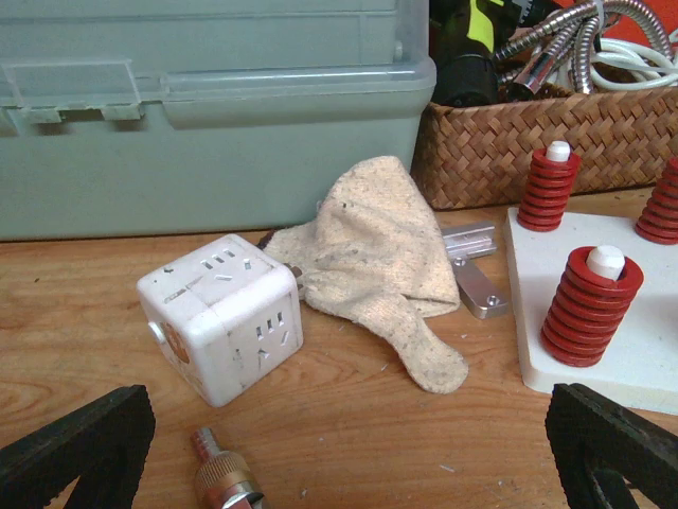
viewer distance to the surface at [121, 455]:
8.4 centimetres
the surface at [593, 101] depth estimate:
30.3 centimetres
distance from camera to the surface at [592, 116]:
30.9 centimetres
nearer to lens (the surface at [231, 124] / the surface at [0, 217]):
the surface at [231, 124]
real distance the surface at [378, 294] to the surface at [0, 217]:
28.4 centimetres
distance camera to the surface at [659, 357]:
20.1 centimetres
